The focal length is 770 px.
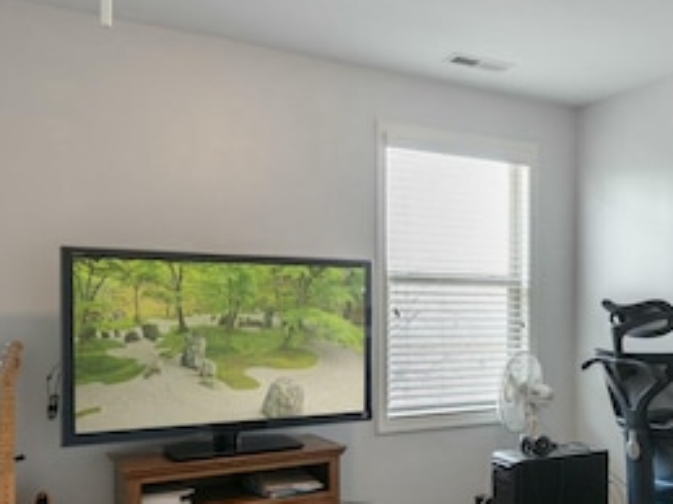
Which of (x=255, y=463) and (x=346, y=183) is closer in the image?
(x=255, y=463)

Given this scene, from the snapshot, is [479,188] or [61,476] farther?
[479,188]

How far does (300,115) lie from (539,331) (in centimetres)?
189

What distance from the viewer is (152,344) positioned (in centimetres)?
341

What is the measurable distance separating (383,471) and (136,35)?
2.46m

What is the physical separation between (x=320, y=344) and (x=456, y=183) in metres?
1.43

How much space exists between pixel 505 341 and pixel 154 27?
2.49 meters

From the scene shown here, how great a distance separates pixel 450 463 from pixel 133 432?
181 centimetres

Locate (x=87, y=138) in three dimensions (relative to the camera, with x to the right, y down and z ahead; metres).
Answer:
(-1.05, -0.48, 3.81)

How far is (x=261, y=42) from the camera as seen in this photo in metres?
4.07

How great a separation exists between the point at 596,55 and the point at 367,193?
1401mm

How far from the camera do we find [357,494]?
161 inches

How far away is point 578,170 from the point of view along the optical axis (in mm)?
4797

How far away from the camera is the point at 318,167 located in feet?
13.8

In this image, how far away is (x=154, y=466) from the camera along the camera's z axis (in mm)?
3279

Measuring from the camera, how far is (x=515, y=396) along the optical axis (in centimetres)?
399

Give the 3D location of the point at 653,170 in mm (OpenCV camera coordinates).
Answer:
(1808, -477, 4171)

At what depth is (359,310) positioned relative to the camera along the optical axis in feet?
12.3

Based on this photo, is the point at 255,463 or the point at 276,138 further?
the point at 276,138

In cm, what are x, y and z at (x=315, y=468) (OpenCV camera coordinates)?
(-8, 101, 357)

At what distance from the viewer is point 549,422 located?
458 cm
